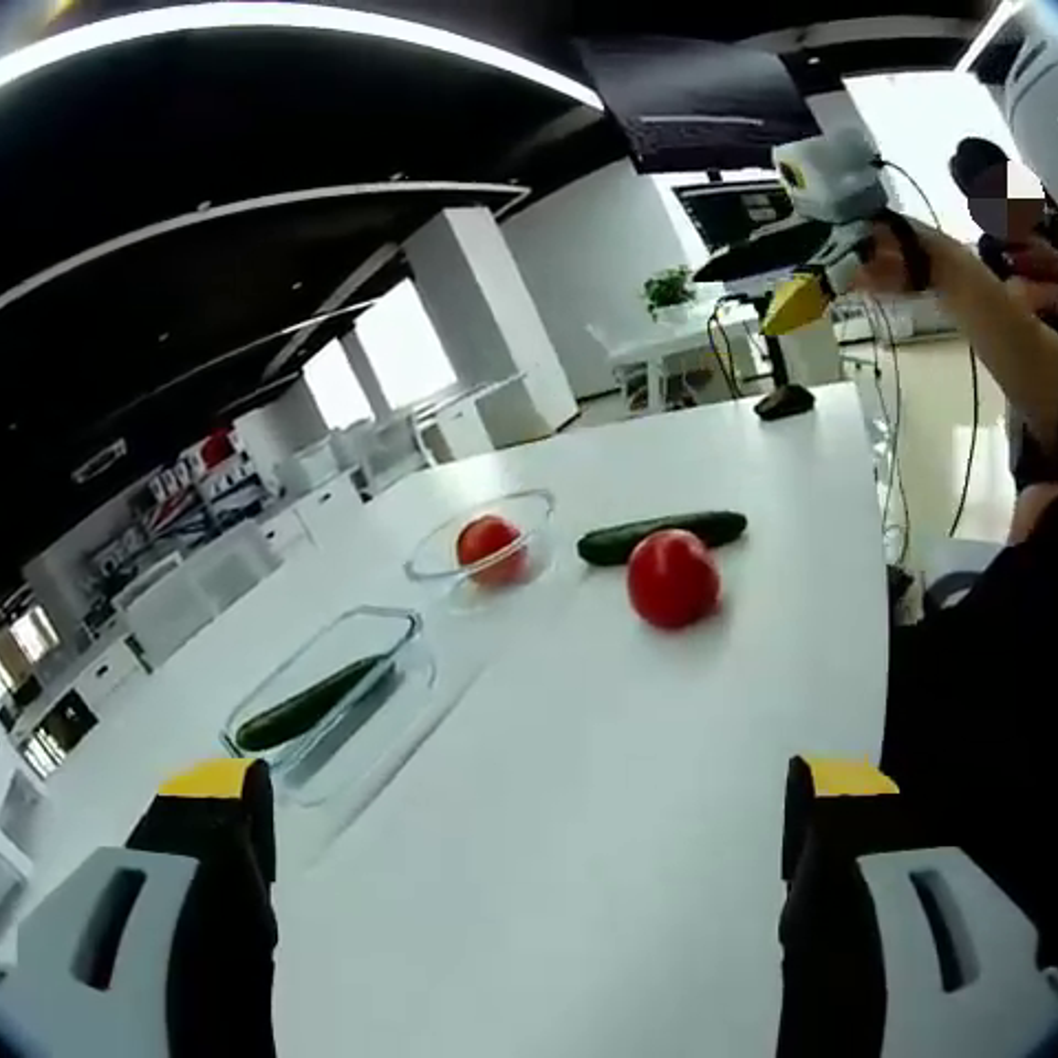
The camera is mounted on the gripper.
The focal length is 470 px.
- the black mouse at <792, 397> observed depth: 56 cm
- the dark green cucumber at <611, 545> observed depth: 42 cm
- the red tomato at <675, 583> observed depth: 30 cm
- the red tomato at <675, 583> grasp width: 6 cm
